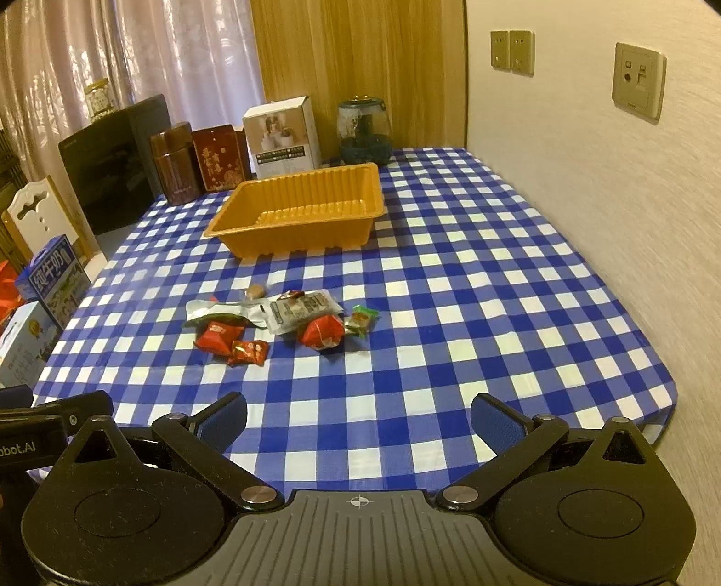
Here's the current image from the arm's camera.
Query: Check whether the distance from the camera to pixel (184, 235) exceeds 30 centimetres.
1. No 2. Yes
Result: 2
Query: What depth does the camera see pixel (167, 512) at?
1. 1 centimetre 2. 8 centimetres 3. 4 centimetres 4. 3 centimetres
Result: 3
Query: how far away is pixel (195, 93) from pixel (287, 176)
1. 90 centimetres 2. 64 centimetres 3. 126 centimetres
Result: 3
Query: Which is the far one, pixel (195, 93) or pixel (353, 32)?
1. pixel (195, 93) 2. pixel (353, 32)
Result: 1
